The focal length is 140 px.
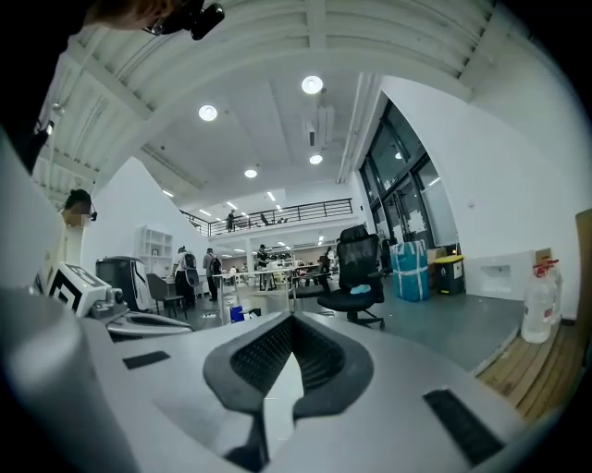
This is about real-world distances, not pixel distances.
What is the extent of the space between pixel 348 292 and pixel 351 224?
4861 millimetres

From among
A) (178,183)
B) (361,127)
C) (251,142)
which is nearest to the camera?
(361,127)

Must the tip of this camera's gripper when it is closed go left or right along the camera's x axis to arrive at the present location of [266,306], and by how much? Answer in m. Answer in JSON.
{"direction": "left", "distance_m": 0.433}

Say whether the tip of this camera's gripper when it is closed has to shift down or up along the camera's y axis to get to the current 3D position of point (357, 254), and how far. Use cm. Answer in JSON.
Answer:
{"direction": "down", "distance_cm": 9.0}

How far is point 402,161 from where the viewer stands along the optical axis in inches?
107.42

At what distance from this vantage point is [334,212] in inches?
232.30

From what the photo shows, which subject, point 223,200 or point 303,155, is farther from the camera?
point 223,200

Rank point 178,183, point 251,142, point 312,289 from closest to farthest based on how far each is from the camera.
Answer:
point 312,289, point 251,142, point 178,183

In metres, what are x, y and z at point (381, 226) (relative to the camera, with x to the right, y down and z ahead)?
(2.840, -0.486, 4.254)

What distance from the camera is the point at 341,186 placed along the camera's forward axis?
6.119 metres

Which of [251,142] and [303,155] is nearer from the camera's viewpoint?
[251,142]

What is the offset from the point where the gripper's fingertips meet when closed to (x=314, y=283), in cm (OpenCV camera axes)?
(45.6, 104.3, 343.6)

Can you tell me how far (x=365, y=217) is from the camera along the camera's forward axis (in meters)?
4.846

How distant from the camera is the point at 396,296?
1941 millimetres

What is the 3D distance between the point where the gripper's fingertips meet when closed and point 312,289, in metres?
1.670

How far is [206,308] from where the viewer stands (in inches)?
95.70

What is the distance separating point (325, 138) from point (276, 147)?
1839mm

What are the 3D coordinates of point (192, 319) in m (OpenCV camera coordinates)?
(-1.673, 1.257, 1.770)

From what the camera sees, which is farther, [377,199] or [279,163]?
[279,163]

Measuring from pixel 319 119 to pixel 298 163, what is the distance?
87.45 inches

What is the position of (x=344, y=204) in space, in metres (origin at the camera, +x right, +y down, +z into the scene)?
(2.150, -1.651, 5.993)

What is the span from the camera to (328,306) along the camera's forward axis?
1.084 metres

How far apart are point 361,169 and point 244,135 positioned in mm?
4633

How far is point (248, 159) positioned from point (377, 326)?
20.717ft

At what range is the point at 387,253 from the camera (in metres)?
3.720

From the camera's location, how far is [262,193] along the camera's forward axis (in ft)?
20.428

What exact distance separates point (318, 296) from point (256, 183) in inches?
231.67
